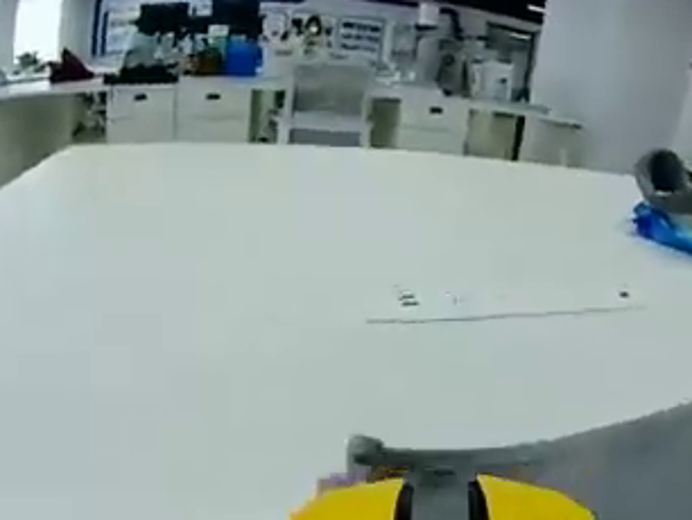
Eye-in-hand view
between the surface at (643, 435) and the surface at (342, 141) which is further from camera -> the surface at (342, 141)
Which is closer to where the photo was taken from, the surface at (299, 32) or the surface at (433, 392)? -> the surface at (433, 392)
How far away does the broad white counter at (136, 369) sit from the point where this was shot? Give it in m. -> about 0.249 m
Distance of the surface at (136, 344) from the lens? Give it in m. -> about 0.270 m
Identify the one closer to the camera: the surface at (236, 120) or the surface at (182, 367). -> the surface at (182, 367)
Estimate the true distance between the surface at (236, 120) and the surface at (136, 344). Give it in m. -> about 2.292 m
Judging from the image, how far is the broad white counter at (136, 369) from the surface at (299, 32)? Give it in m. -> about 6.121 m
